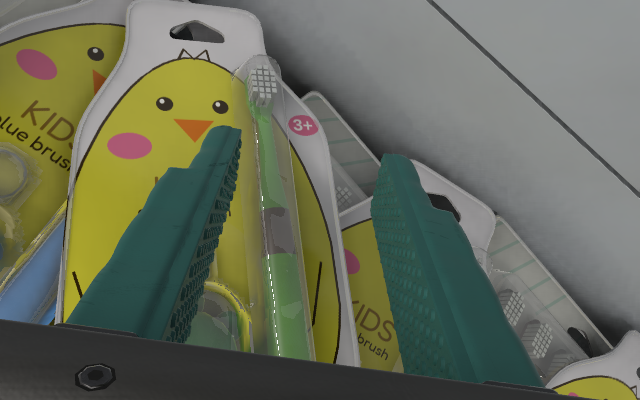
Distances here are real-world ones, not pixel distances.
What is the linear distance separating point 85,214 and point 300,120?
0.341ft

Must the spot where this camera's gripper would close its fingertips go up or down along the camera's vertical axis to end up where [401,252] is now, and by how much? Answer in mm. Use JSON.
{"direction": "down", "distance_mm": 25}

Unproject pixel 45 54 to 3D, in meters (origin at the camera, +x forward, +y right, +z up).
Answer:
(0.248, -0.121, 0.064)

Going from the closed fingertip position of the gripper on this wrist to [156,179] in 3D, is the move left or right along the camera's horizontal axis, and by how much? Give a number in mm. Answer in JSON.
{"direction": "left", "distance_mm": 63}

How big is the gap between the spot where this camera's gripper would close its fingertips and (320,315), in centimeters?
6.4

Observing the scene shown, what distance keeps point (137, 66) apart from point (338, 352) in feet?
0.496

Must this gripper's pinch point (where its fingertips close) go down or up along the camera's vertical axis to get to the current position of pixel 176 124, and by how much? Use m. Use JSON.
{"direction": "up", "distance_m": 0.022}

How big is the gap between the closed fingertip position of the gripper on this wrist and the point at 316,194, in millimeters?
46

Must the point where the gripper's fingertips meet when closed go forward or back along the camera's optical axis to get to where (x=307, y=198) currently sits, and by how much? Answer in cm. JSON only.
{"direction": "forward", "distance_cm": 4.3}

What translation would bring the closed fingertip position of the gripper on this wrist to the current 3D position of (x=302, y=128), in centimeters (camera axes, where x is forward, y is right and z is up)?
(5.6, -0.4, 2.3)

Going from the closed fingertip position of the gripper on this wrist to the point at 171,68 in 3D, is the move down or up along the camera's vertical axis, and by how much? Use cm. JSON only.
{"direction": "up", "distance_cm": 4.9}

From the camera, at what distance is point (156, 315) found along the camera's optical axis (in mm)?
99

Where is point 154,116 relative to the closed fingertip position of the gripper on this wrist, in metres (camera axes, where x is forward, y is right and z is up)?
(0.034, -0.067, 0.025)

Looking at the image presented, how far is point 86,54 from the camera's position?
256 mm

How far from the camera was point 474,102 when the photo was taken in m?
0.283

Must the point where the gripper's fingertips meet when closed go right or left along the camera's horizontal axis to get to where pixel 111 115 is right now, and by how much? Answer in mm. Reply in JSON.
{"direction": "left", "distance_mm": 83}

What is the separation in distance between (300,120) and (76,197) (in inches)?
4.10

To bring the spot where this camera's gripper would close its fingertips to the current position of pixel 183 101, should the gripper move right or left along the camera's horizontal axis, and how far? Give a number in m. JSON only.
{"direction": "left", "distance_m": 0.056}

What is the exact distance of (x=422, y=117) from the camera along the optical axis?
0.310 m

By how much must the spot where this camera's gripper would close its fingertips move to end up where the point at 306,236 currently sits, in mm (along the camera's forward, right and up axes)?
(36, -1, -27)
